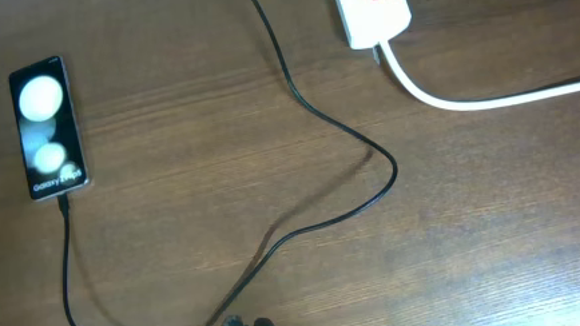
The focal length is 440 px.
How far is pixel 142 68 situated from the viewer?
0.493m

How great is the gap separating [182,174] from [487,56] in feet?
1.117

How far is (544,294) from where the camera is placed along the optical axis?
0.413 metres

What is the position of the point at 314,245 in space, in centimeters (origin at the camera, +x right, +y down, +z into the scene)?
(2.4, 8.2, 43.5)

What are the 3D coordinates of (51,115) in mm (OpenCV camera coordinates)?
(-276, -55, 480)

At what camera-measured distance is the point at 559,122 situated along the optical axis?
0.449m

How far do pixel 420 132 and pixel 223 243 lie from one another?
23.0cm

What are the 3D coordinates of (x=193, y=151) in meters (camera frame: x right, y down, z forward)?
(-0.106, -0.012, 0.465)

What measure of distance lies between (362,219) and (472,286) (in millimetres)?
117

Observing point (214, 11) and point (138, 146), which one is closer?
point (138, 146)

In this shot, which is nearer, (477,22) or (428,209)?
(428,209)

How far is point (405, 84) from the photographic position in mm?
453

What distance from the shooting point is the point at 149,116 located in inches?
18.81

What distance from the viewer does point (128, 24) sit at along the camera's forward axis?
0.508 meters

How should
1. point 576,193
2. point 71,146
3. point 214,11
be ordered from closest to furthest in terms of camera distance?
point 576,193 → point 71,146 → point 214,11

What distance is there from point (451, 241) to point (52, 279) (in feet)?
1.355

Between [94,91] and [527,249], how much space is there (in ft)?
1.588

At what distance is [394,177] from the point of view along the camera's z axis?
44.4cm

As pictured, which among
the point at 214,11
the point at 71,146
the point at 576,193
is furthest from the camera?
the point at 214,11

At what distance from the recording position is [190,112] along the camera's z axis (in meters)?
0.475

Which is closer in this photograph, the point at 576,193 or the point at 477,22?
the point at 576,193

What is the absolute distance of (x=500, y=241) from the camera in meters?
0.426

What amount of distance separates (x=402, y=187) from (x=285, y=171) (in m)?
0.119
